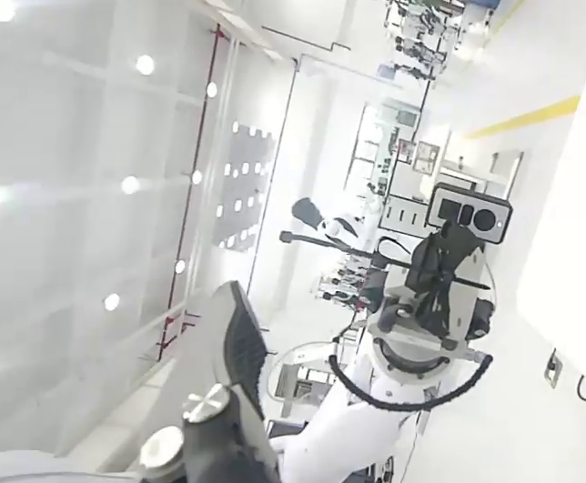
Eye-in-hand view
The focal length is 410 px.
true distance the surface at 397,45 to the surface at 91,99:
4.0 metres
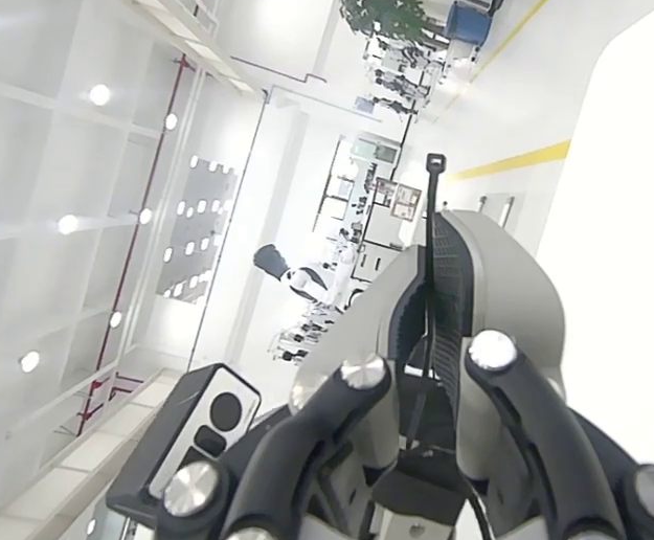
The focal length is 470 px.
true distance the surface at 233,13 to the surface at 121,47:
1.6 metres
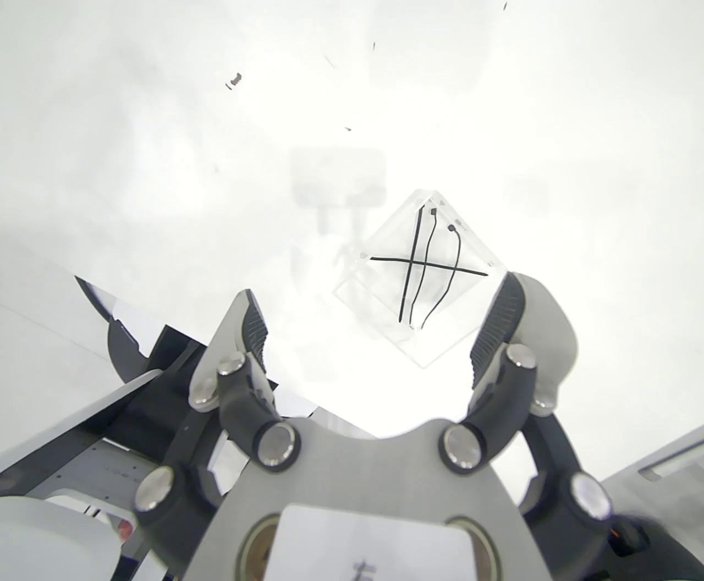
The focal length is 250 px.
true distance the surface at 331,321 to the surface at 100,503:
0.5 metres
